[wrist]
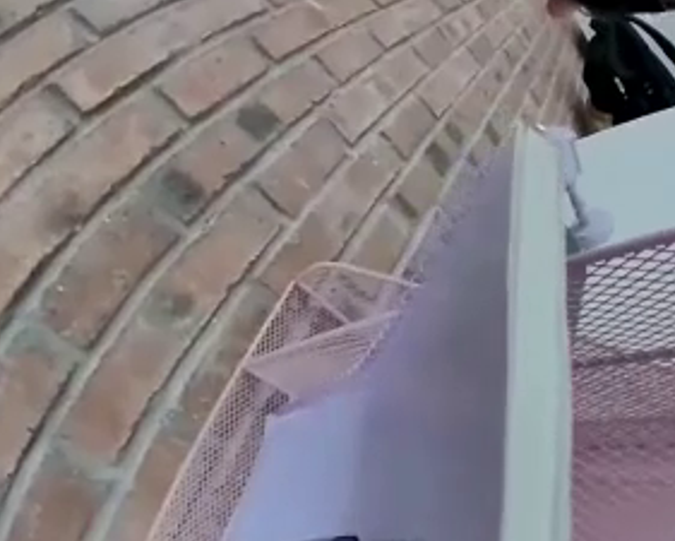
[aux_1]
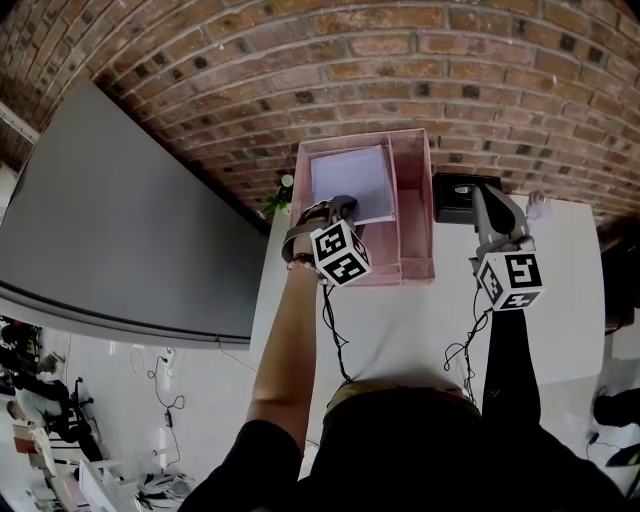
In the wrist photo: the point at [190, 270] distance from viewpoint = 29 cm
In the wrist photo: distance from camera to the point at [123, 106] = 29 cm
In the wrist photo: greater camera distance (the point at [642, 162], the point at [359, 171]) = The point at [642, 162]
